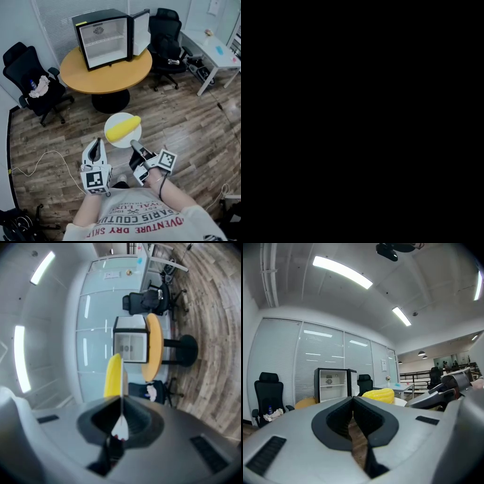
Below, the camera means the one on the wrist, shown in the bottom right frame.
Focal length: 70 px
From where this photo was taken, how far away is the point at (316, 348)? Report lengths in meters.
1.261m.
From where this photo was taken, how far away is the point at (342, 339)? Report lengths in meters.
1.735m.
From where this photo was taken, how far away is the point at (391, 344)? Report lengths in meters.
3.685m.
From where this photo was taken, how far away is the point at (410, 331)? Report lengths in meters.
3.529m.
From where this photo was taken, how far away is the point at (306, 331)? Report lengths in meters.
1.154m.
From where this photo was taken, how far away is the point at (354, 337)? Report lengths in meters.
2.027m.
